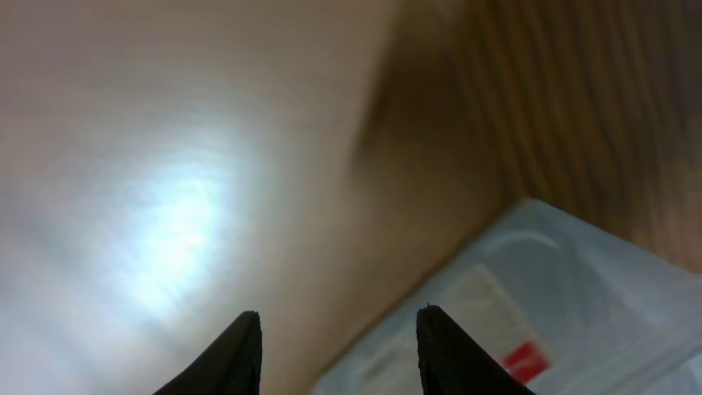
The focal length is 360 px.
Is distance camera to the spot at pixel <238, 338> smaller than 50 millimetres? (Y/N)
N

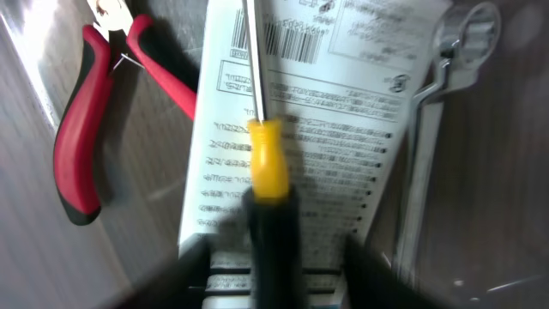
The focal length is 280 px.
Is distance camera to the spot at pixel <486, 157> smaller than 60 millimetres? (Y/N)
N

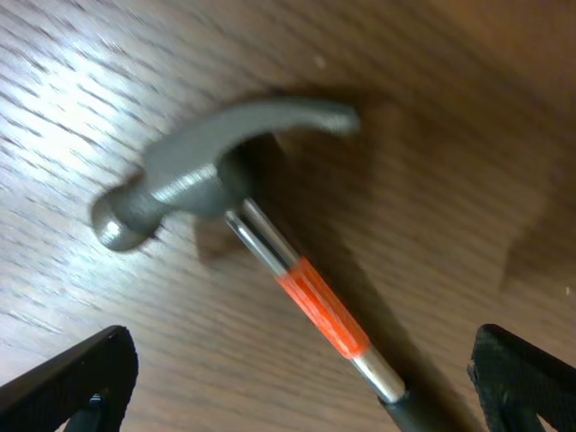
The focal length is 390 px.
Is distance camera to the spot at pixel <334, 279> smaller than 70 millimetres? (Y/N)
N

